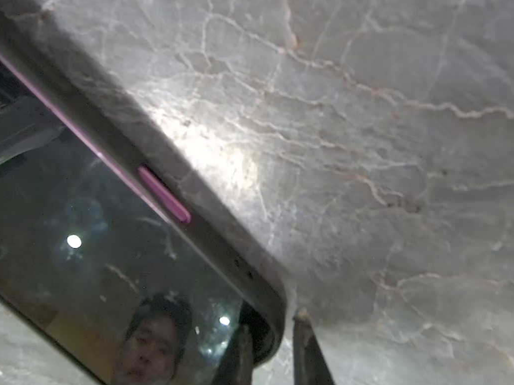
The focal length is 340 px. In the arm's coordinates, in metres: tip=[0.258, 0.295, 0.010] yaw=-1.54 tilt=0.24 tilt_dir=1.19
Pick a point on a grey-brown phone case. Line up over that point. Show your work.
Grey-brown phone case: pixel (112, 123)
Spot straight below the gripper: (267, 344)
Error right in the picture ≈ -0.043 m
Error up in the picture ≈ 0.055 m
Picture right, in the arm's axes = (cos(yaw), sin(yaw)) = (cos(-1.54), sin(-1.54)) = (0.031, -1.000)
Picture up, in the arm's axes = (-sin(yaw), cos(yaw)) = (1.000, 0.031)
Move = error right × picture right + error up × picture up = -0.043 × (0.031, -1.000) + 0.055 × (1.000, 0.031) = (0.054, 0.045) m
New position = tip + move = (0.258, 0.295) + (0.054, 0.045) = (0.312, 0.340) m
Distance to move = √(0.054² + 0.045²) = 0.070 m
Lined up already (within 0.02 m)? 0.070 ≥ 0.02, so no
